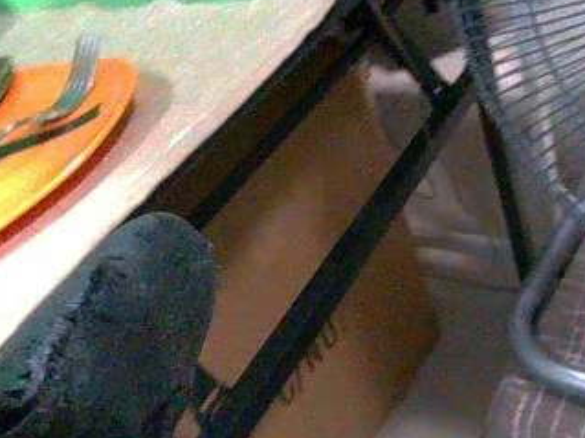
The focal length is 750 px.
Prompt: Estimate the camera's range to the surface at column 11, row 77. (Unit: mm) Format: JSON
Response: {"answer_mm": 485}

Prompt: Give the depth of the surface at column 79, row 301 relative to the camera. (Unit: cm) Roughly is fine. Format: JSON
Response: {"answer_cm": 8}

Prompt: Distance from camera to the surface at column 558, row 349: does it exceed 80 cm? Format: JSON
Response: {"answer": false}

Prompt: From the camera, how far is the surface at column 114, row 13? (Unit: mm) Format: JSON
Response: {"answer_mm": 540}

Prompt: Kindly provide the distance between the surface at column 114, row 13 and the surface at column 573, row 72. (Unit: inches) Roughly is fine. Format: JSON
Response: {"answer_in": 13}

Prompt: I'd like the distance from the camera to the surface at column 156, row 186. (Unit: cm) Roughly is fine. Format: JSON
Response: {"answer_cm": 37}

